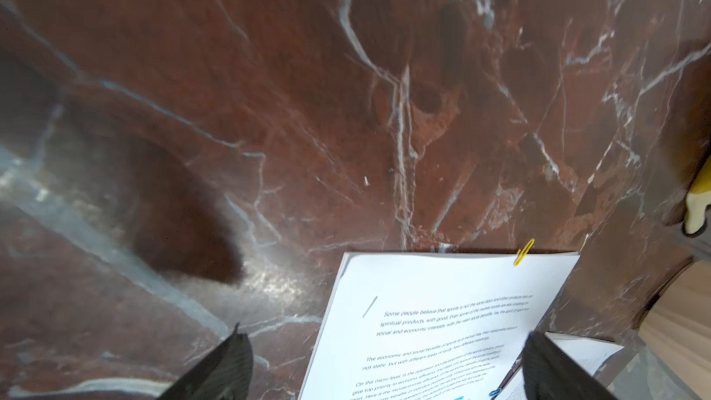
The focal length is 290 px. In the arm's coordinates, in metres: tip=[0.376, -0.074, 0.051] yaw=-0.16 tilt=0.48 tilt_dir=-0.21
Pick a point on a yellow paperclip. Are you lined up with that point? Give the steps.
Yellow paperclip: pixel (524, 251)
Where the gripper would land: (342, 268)
Offset right in the image ≈ 0.125 m
Offset up in the image ≈ -0.041 m (measured in the arm's xy plane; from this camera angle, the point appears above the landing spot)
Image right, in the arm's axes = (cos(yaw), sin(yaw)) = (cos(-0.16), sin(-0.16)) = (0.987, -0.159)
Image up, in the arm's axes = (-sin(yaw), cos(yaw)) = (0.159, 0.987)
Move = offset right × image right + offset up × image up = 0.125 × (0.987, -0.159) + (-0.041) × (0.159, 0.987) = (0.117, -0.060) m
Goal = tip + move = (0.376, -0.074) + (0.117, -0.060) = (0.493, -0.134) m
Length of the move = √(0.117² + (-0.060)²) = 0.131 m
Lined up (within 0.02 m)? 0.131 ≥ 0.02, so no
